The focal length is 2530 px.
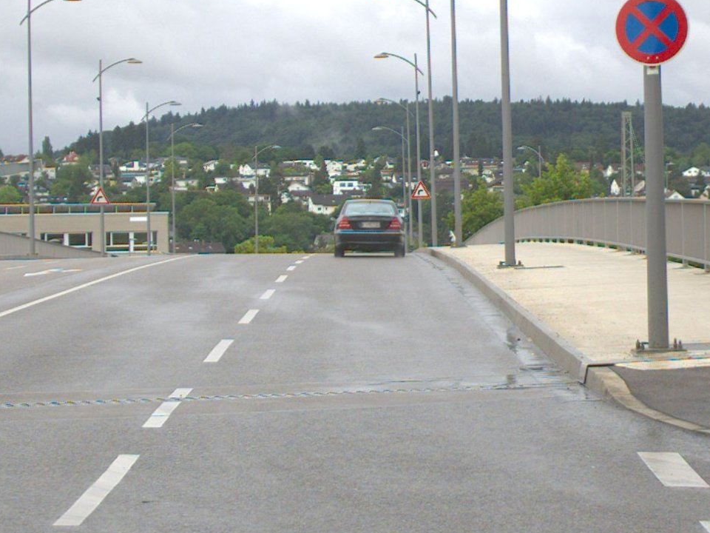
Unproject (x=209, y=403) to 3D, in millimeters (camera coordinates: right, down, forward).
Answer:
(-1068, 999, 18593)

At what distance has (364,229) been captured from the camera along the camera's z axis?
59439mm

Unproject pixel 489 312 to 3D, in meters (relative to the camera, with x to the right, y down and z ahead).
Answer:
(1.63, 0.56, 30.77)

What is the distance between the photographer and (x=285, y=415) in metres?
17.3

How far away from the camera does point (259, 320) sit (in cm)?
2935

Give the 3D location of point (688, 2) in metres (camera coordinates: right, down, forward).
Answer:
(2.64, -2.07, 20.00)

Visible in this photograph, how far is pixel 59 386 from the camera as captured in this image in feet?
66.3

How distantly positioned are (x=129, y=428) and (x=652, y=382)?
12.9ft

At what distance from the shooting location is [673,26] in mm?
20003

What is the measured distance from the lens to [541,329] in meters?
26.9

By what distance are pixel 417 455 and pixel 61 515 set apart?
327 centimetres

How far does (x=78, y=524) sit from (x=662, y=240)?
31.3 m

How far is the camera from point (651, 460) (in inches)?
605

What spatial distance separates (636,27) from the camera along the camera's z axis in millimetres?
20022

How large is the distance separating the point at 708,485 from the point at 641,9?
677 centimetres

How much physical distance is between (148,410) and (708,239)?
19921 mm

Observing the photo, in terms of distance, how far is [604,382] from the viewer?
19.5 m
